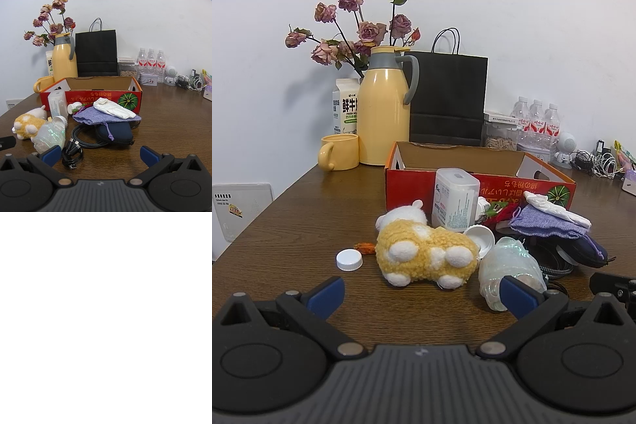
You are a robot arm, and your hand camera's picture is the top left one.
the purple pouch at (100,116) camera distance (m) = 0.232
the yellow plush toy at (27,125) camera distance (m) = 0.228
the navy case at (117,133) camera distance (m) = 0.208
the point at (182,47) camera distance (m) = 0.658
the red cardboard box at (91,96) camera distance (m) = 0.349
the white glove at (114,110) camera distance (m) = 0.258
